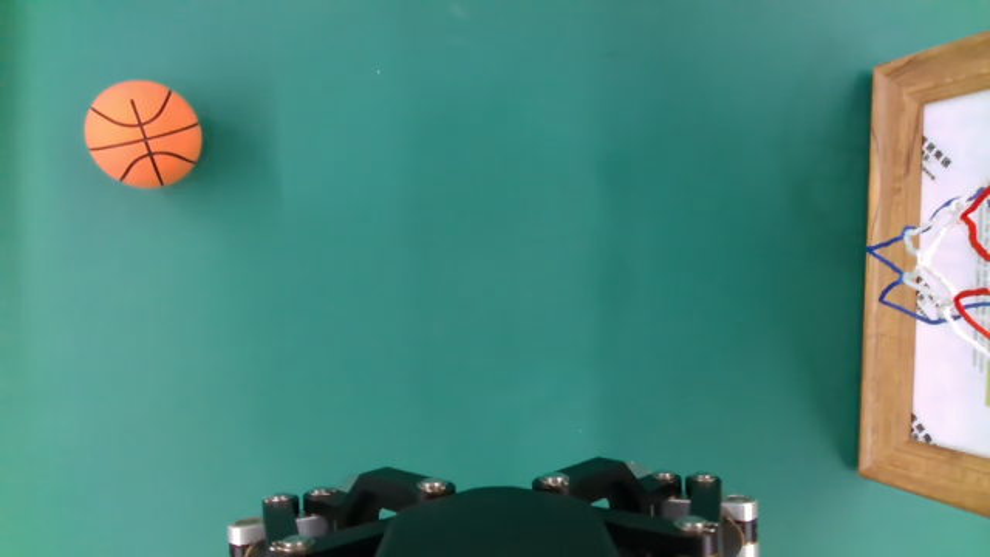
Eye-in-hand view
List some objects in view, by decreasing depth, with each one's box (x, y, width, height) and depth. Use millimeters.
1. wooden framed board: [859, 32, 131, 485]; 416 mm
2. basketball hoop net: [868, 183, 122, 174]; 407 mm
3. orange mini basketball: [85, 80, 118, 109]; 385 mm

